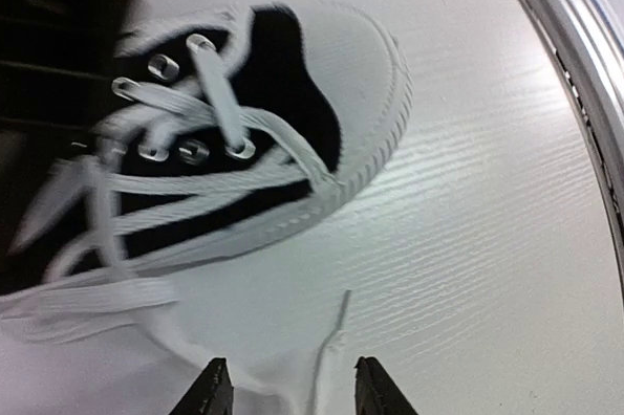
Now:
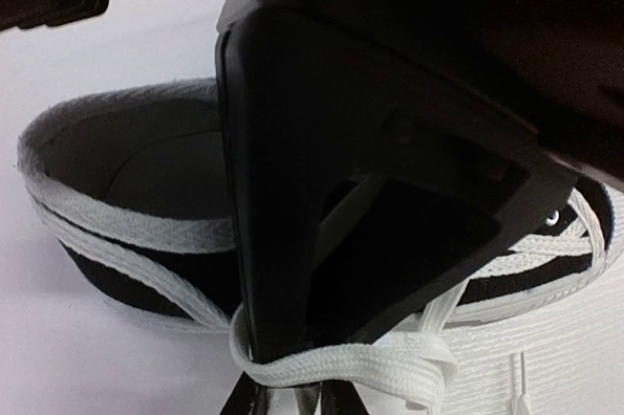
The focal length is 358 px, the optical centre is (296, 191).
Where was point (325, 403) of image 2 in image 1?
on the gripper
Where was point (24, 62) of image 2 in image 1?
out of view
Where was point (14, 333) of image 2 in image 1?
out of view
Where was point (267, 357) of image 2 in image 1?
on the gripper
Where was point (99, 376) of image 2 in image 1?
out of view
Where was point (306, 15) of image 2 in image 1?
moved
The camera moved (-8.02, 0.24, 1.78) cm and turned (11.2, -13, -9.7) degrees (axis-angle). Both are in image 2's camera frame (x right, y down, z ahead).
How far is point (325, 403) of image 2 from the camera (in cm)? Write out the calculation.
Match in image 1: it moves with the camera, so can't triangulate
Depth by eye ≈ 7.5 cm
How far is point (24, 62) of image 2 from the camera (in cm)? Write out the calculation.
Match in image 1: out of view, so can't triangulate
Depth by eye ≈ 21.1 cm
